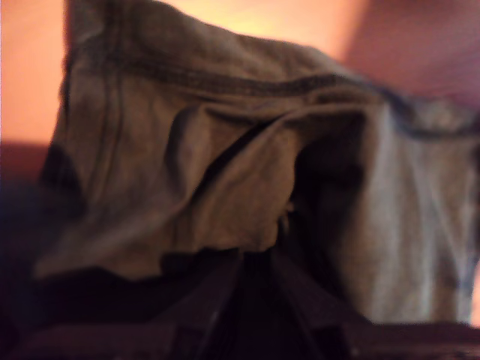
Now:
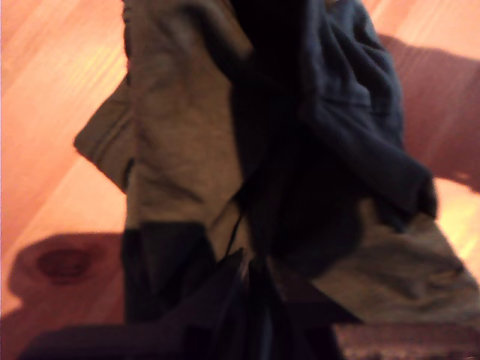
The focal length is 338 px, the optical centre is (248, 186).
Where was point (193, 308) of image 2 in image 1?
on the gripper
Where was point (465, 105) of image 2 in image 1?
out of view
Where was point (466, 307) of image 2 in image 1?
out of view
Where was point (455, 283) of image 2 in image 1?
out of view
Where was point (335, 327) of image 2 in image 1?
on the gripper
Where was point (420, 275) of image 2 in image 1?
out of view
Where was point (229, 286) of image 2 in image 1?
on the gripper
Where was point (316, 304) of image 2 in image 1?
on the gripper
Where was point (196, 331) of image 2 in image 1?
on the gripper
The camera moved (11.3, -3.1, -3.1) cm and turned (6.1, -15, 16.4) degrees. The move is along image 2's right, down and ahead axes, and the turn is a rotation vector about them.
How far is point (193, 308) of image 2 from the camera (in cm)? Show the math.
In image 1: it moves with the camera, so can't triangulate
Estimated depth ~ 8.7 cm
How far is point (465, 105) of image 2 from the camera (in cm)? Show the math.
In image 1: out of view, so can't triangulate
Estimated depth ~ 18.1 cm
